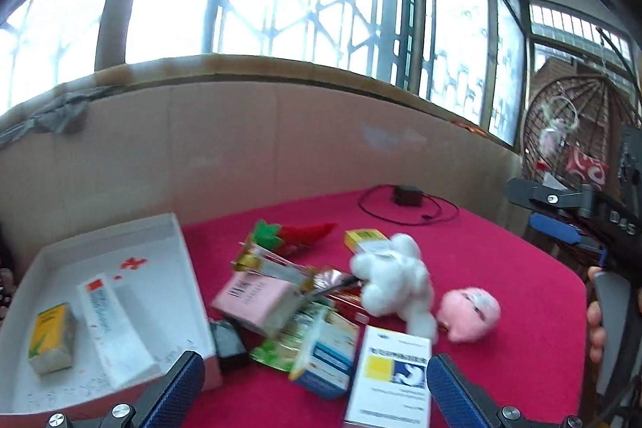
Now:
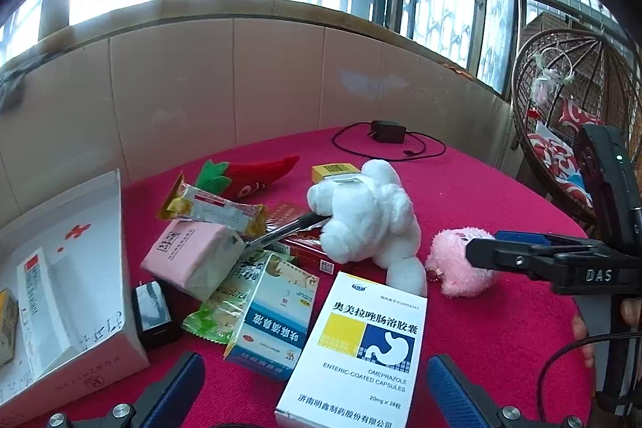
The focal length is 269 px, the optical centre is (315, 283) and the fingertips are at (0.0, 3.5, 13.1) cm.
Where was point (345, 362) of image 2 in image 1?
[384, 386]
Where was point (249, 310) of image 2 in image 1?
[313, 346]
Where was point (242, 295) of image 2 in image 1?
[298, 336]
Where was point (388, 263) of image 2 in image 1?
[408, 317]
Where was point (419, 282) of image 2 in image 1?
[431, 331]
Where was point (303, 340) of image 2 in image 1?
[350, 370]
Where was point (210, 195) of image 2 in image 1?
[275, 256]
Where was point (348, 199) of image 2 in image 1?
[383, 269]
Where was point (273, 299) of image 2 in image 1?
[328, 340]
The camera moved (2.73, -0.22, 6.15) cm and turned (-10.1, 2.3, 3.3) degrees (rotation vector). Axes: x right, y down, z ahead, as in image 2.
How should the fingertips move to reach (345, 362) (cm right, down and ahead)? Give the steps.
Same point in image 1: (384, 386)
Lens distortion: too large to triangulate
Estimated depth ≈ 10.7 cm
Right of the camera ≈ 1.3 cm
Down from the camera ≈ 3.3 cm
Offset = (right, down, depth) − fingertips = (1.3, 3.3, 10.7) − (0.0, 3.5, 13.1) = (1.3, -0.2, -2.4) cm
Between the fingers? yes
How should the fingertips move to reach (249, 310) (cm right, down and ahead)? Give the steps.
Same point in image 1: (313, 346)
Lens distortion: small
With the camera's turn undone = (313, 346) rotated by (10.1, -2.3, -3.3) degrees = (305, 298)
Parallax in x = 305 − 249 = 56 px
Pixels from centre = 305 − 315 = -10 px
Depth = (focal length × move right − pixels from centre × move ahead) / parallax = (269 × 2.73 − (-10) × 6.15) / 56 = (734.37 − (-61.5)) / 56 = 795.87 / 56 = 14.2 cm
Right of the camera = (x − centre x) × depth / focal length = (249 − 315) × 14.2 / 269 = -3.5 cm
Down from the camera = (y − centre y) × depth / focal length = (310 − 283) × 14.2 / 269 = 1.4 cm
Offset = (right, down, depth) − fingertips = (-3.5, 1.4, 14.2) − (0.0, 3.5, 13.1) = (-3.5, -2.1, 1.1) cm
Between the fingers? no
